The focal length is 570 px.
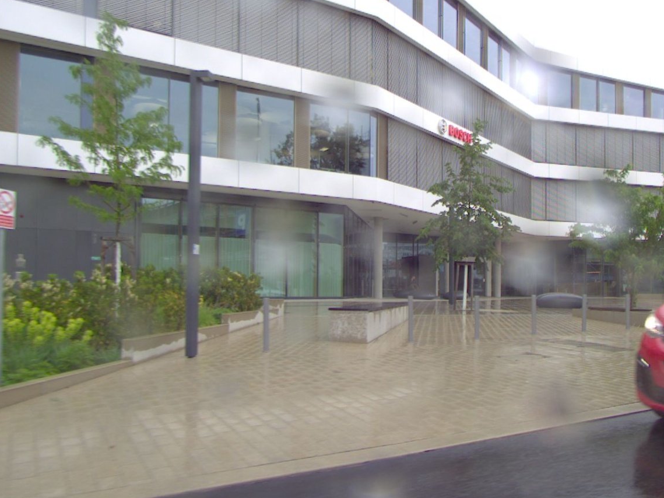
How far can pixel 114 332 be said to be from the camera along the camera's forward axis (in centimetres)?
1025

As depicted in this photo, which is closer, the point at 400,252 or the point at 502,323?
the point at 502,323

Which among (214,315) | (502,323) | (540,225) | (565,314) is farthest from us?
(540,225)

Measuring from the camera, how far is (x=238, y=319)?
13.4 meters

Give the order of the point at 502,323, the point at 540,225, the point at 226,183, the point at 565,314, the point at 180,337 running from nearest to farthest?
the point at 180,337 → the point at 502,323 → the point at 565,314 → the point at 226,183 → the point at 540,225

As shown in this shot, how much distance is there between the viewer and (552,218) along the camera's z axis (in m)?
42.8

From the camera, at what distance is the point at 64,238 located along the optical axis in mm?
22486

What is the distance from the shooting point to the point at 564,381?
735cm

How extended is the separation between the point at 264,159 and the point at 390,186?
6.73 meters

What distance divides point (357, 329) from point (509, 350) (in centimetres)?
300

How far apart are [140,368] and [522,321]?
10231mm

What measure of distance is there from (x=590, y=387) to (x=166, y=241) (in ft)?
65.7

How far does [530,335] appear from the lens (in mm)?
13244

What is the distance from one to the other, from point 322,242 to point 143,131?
5945cm

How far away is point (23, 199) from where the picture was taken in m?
21.9

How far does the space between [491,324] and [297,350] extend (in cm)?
667

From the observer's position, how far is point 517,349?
10228 millimetres

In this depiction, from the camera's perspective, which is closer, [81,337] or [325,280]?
[81,337]

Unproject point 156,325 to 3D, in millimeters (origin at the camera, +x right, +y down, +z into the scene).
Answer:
(-3247, 1378, 10827)

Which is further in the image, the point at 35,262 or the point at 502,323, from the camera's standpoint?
the point at 35,262

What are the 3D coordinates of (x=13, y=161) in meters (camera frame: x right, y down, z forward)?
(-10.84, -2.83, 20.40)

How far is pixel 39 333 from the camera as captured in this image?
917cm

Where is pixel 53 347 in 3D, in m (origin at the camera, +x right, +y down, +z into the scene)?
(-4.19, 1.44, 8.87)
